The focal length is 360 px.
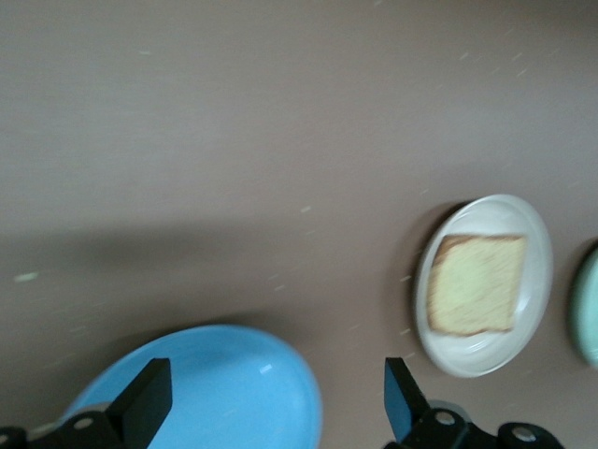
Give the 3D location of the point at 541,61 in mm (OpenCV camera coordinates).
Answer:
(280, -196, 419)

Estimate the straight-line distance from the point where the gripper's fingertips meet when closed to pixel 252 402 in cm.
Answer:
17.2

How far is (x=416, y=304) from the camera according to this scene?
0.38 m

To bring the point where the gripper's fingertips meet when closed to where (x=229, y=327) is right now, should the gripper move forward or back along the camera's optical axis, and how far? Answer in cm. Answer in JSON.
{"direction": "forward", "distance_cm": 11.5}

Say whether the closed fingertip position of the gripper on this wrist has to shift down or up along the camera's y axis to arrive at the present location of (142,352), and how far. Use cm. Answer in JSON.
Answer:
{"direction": "down", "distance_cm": 2.6}

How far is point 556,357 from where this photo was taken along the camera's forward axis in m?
0.49

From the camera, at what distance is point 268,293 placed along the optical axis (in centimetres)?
31.2

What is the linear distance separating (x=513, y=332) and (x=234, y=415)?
33.7 centimetres

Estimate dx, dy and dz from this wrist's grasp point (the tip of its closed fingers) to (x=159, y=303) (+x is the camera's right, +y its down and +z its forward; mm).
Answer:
(-99, -5, 112)

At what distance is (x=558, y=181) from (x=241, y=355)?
1.442ft

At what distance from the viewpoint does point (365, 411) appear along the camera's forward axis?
0.37 meters

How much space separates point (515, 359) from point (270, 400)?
1.092ft

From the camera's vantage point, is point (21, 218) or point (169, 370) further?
point (21, 218)

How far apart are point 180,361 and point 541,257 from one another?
417mm

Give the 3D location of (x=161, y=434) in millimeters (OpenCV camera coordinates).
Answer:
(-111, 162, 282)

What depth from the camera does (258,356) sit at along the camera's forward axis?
0.30 metres

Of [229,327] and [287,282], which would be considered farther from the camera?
[287,282]

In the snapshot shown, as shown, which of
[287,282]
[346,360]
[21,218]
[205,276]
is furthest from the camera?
[346,360]

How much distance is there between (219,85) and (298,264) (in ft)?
0.53

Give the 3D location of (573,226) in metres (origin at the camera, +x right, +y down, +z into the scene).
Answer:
(0.361, -0.002, 0.478)

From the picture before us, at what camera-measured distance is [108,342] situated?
0.27m

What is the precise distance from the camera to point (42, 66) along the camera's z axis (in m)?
0.23

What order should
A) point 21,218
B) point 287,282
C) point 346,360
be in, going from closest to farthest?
point 21,218 < point 287,282 < point 346,360

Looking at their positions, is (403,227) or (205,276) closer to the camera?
(205,276)

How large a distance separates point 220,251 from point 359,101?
0.596 ft

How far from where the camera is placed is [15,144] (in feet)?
0.76

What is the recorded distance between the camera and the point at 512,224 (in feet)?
1.35
